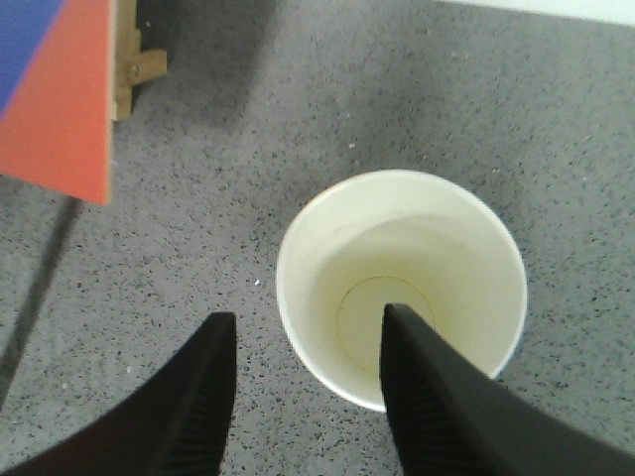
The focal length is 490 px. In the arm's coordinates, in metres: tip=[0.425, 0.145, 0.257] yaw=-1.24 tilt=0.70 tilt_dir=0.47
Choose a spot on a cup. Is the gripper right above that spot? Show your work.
Cup: pixel (404, 237)
Where the gripper would land: (324, 351)
Offset right in the image: about 0.035 m
Offset up in the image: about 0.053 m
Image right, in the arm's axes = (cos(yaw), sin(yaw)) = (cos(-1.24), sin(-1.24)) = (0.325, -0.946)
Image up, in the arm's axes = (-sin(yaw), cos(yaw)) = (0.946, 0.325)
Move = offset right * image right + offset up * image up = 0.035 * (0.325, -0.946) + 0.053 * (0.946, 0.325) = (0.062, -0.016) m
New position = tip + move = (0.425, 0.145) + (0.062, -0.016) = (0.487, 0.129) m
Distance to move = sqrt(0.062^2 + (-0.016)^2) = 0.064 m
Lined up (within 0.02 m)? 0.064 >= 0.02, so no
